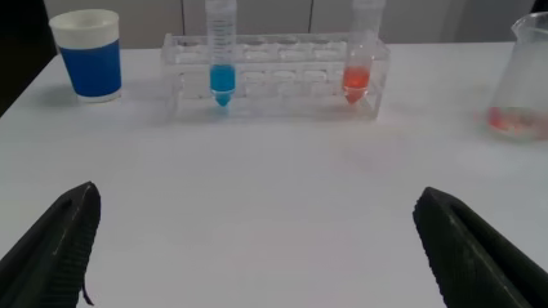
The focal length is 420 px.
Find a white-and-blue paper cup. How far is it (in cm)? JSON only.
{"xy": [87, 28], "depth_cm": 45.0}
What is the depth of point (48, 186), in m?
0.383
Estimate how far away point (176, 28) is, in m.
1.326
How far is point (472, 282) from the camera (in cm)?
9.3
